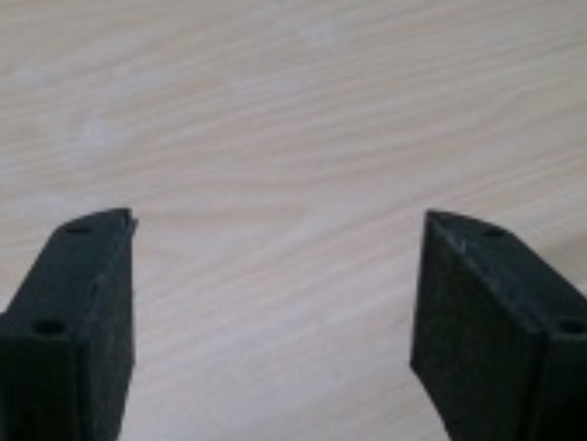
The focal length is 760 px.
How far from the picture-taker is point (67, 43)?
34.3 centimetres

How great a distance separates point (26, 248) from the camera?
261mm

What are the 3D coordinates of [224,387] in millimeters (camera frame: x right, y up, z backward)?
(-23, -54, -240)

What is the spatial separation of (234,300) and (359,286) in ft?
0.157

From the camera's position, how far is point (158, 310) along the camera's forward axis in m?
0.255

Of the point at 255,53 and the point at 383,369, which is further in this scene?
the point at 255,53

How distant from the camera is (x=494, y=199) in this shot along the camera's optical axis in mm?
328

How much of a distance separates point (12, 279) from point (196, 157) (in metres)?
0.093

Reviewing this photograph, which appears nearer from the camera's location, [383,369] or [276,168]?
[383,369]

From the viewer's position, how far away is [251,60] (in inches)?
14.23

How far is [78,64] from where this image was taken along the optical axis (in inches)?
13.15

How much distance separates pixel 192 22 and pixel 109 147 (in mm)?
99

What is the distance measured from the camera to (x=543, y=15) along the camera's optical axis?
0.441 metres

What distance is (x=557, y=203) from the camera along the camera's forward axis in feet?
1.100

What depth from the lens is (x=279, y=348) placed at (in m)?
0.255

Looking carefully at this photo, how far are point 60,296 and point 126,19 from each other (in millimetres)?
304

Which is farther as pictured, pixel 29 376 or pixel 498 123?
pixel 498 123

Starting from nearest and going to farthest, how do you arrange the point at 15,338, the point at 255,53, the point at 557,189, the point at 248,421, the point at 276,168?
the point at 15,338, the point at 248,421, the point at 276,168, the point at 557,189, the point at 255,53

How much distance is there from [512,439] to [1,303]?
20.0 centimetres

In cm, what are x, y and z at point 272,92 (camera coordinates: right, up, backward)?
(-1.0, 5.8, -34.8)

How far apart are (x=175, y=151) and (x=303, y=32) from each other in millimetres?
113

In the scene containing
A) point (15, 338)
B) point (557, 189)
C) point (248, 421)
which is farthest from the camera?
point (557, 189)

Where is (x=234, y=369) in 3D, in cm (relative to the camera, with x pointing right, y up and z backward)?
(-2.0, -4.9, -24.5)
